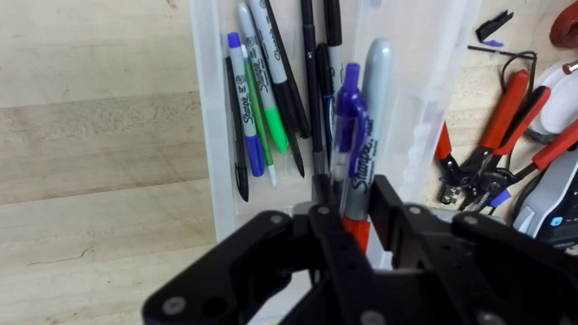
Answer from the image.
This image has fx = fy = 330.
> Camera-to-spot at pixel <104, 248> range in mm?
The camera is 361 millimeters from the spot at pixel <104, 248>.
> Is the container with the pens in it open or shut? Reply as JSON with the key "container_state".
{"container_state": "open"}
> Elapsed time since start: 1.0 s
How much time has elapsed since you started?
1.0 s has elapsed since the start.
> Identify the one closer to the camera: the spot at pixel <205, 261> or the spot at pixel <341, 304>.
Should be the spot at pixel <341, 304>.
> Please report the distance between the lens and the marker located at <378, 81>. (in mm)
136 millimeters from the camera.
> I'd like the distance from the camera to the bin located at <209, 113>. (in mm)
It's roughly 303 millimeters from the lens.
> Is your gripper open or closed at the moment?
Closed around some pens
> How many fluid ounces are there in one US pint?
There are 16 US fluid ounces in one US pint.
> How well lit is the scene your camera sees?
Well lit
